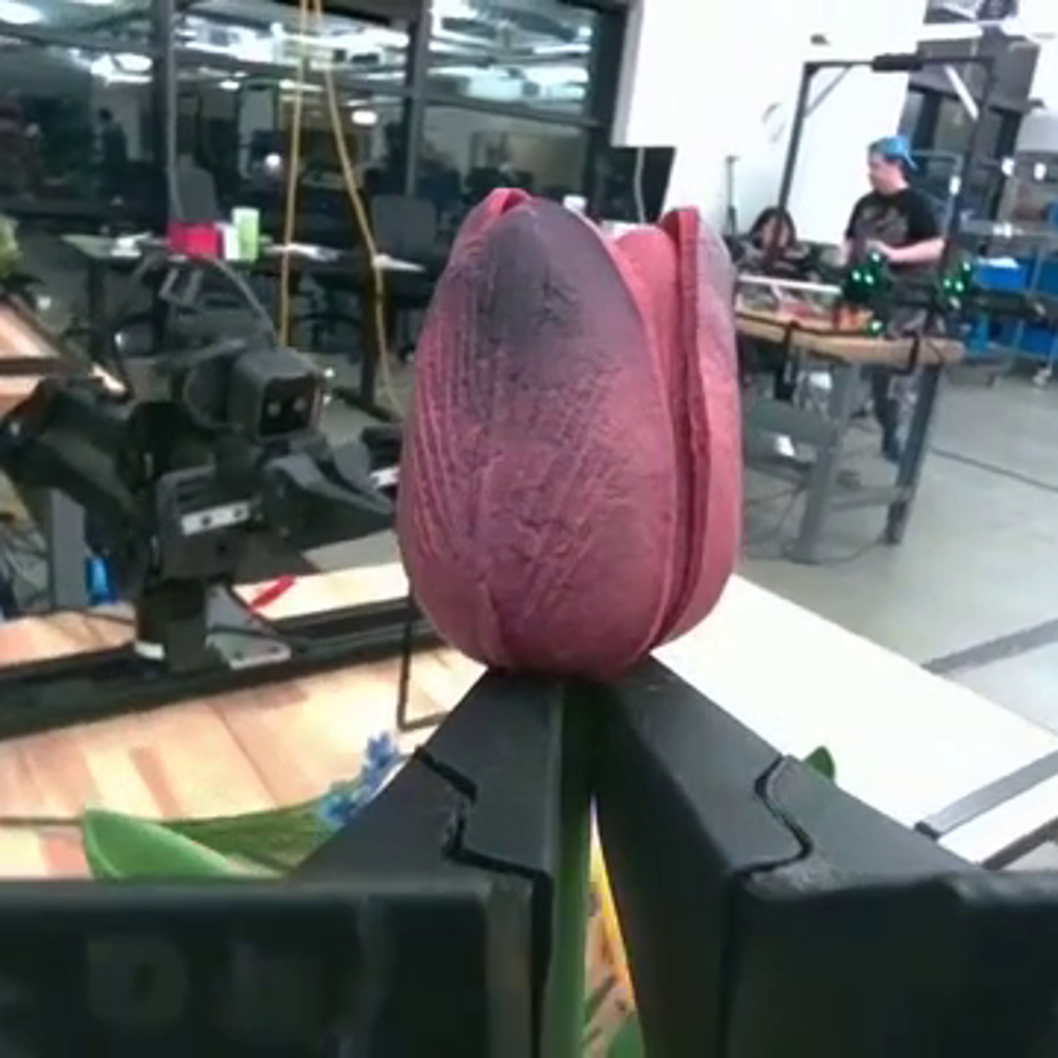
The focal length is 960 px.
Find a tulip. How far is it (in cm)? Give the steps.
Pixel: (571, 483)
Endpoints: (550, 675), (601, 237)
Span in the image = √((601 − 550)² + (675 − 237)²) = 441 px
True span ≈ 4.3 cm
Distance from the camera = focal length × true span / span in the image = 960 × 4.3 / 441 = 9.4 cm
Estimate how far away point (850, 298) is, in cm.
364.1
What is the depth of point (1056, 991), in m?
0.034
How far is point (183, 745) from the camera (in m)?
0.677
